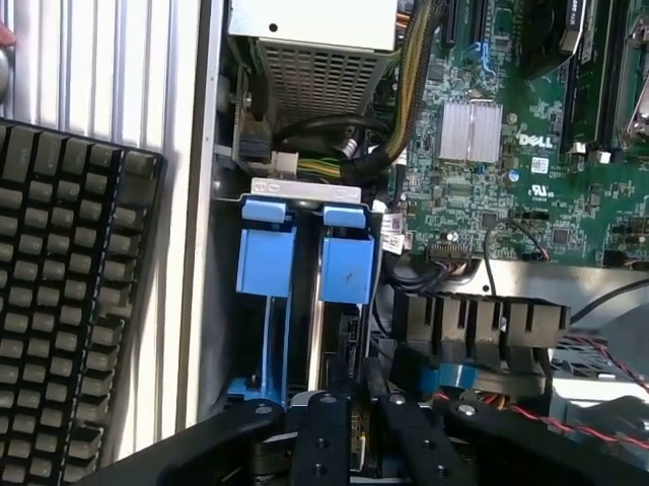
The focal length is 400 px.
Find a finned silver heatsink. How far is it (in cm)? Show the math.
Position in the image: (472, 126)
Endpoints: (440, 129), (500, 133)
Apparent span = sqrt((500 - 440)^2 + (133 - 129)^2) = 60 px
Real span: about 4.5 cm
Depth = focal length * real span / apparent span = 400 * 4.5 / 60 = 30.0 cm
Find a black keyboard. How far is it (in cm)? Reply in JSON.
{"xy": [79, 196], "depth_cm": 28.1}
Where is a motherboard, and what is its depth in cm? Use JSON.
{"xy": [528, 136], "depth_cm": 30.5}
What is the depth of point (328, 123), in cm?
21.4
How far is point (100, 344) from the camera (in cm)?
29.3
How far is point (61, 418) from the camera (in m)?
0.291
